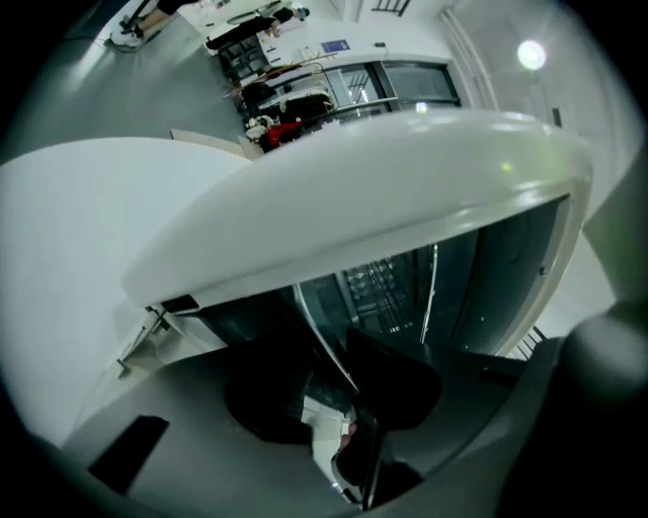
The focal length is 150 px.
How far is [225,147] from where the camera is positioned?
125.9 centimetres

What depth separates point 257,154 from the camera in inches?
83.77

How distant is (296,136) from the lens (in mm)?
2171

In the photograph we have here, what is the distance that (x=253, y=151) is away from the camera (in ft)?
6.540

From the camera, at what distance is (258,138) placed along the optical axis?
1.953 metres

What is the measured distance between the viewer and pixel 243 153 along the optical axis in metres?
1.663

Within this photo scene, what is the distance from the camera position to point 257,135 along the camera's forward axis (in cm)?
186.1

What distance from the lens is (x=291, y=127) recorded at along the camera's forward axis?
1963 millimetres
